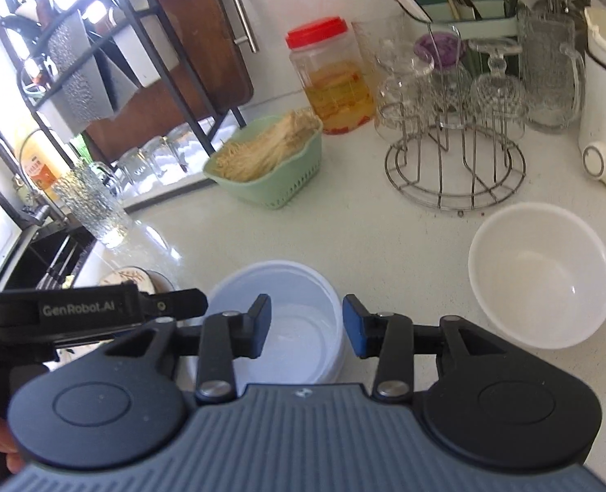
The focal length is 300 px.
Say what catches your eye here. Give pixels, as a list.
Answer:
- sink (35,254)

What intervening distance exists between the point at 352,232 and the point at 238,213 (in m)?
0.162

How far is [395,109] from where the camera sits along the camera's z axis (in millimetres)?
286

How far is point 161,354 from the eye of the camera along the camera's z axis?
0.067 metres

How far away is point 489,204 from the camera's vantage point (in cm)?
25.4

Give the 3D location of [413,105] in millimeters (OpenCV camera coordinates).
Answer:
(118, -148, 280)

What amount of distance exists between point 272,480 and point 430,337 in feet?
0.222

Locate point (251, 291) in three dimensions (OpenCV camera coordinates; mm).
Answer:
(-39, 35, 226)

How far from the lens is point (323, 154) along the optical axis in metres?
0.409

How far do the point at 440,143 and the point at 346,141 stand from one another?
13.8 cm

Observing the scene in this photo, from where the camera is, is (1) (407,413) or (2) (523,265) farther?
(2) (523,265)

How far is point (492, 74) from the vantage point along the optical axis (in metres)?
0.233

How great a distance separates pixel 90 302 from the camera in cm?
11.0

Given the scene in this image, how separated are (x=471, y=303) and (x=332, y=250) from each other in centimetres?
14.1

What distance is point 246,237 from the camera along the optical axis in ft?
1.154

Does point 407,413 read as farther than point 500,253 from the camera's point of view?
No

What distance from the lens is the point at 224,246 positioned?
1.164 ft
